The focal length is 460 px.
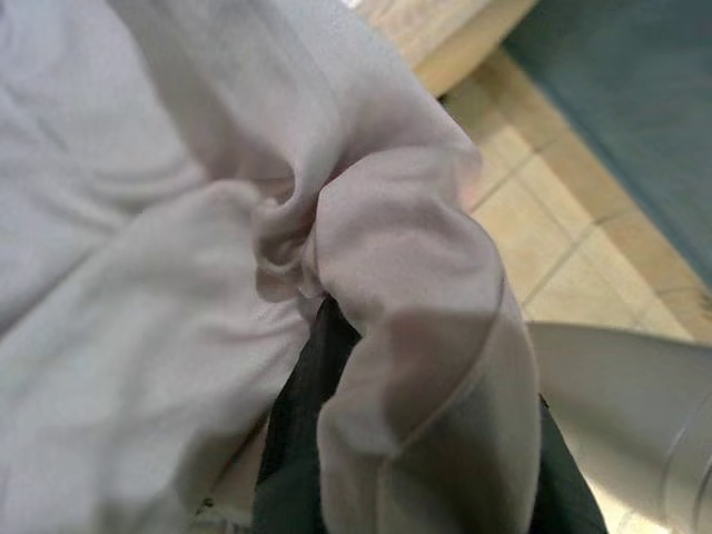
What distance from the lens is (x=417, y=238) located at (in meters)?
0.067

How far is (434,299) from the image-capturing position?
0.060 metres

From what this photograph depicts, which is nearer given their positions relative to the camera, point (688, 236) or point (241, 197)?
point (241, 197)

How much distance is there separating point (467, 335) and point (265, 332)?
0.165 ft

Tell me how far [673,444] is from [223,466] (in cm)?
22.8

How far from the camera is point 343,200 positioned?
0.254 ft

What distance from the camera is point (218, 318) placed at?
95mm

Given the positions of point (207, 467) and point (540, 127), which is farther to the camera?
point (540, 127)

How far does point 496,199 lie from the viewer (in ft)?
2.887

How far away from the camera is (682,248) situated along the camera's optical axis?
86.3 cm

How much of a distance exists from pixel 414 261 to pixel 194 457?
2.28 inches

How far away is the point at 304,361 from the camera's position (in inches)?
2.67

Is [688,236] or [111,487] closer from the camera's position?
[111,487]

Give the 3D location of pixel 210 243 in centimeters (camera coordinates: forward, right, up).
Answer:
(9.7, -3.2, 0.5)

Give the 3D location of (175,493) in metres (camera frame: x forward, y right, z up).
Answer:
(0.083, -0.034, -0.043)

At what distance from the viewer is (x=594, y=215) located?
0.940 m

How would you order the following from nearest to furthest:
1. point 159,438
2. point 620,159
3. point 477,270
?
point 477,270 < point 159,438 < point 620,159

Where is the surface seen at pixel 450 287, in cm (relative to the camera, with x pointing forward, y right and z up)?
(6.1, 1.2, -0.3)

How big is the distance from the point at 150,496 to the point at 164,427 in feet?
0.040

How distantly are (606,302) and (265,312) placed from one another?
969 millimetres

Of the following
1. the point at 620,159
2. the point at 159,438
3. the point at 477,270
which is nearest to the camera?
the point at 477,270

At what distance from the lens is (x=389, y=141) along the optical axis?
0.288ft
